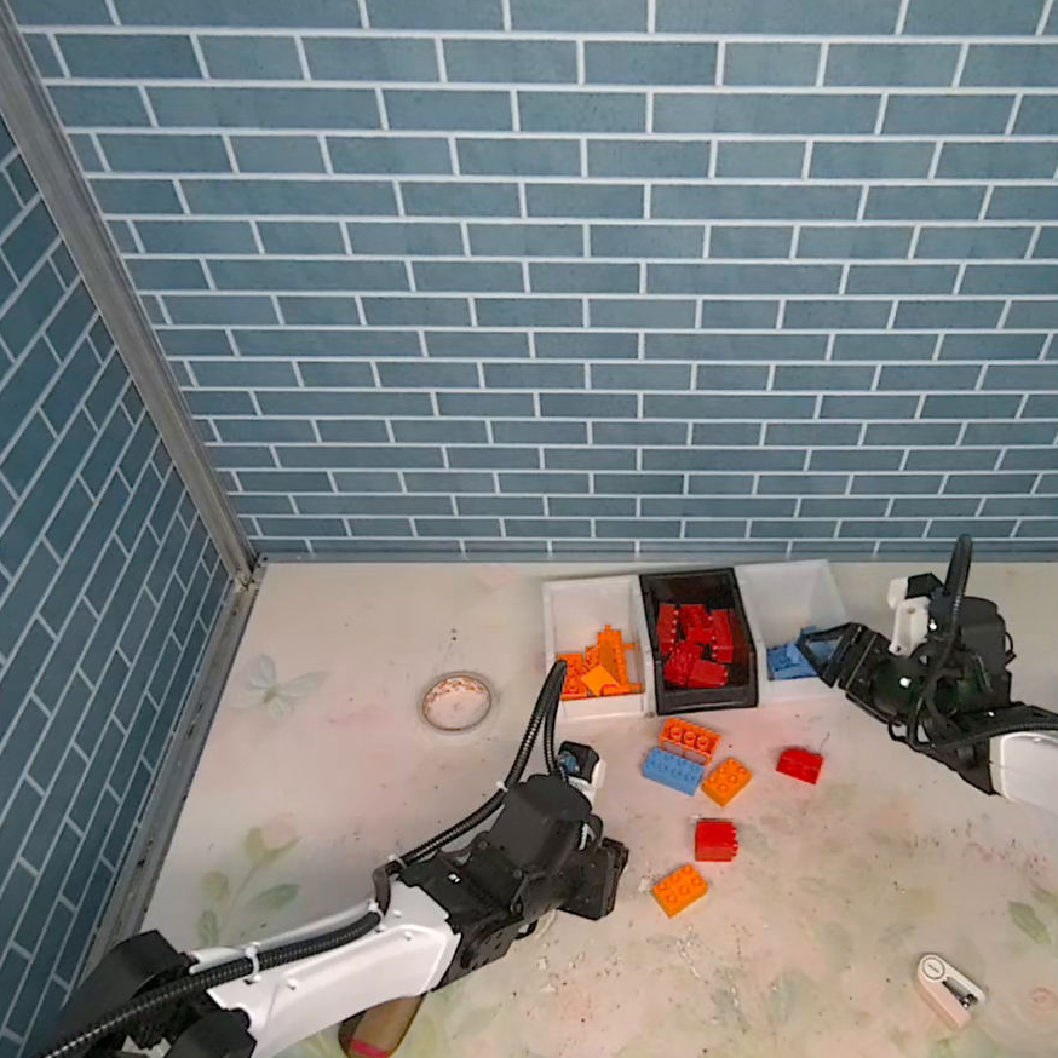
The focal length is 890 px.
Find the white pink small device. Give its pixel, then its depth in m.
(947, 988), 0.849 m
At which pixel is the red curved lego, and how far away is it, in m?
(791, 762), 1.014 m
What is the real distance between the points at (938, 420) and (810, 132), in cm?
39.0
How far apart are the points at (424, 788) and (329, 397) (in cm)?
48.1
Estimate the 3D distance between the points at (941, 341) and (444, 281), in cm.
56.0
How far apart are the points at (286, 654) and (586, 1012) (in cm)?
58.9
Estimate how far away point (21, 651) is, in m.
0.818
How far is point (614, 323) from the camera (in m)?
0.997
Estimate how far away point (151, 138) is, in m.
0.848
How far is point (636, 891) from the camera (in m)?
0.928
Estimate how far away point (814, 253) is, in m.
0.934
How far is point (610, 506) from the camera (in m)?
1.207
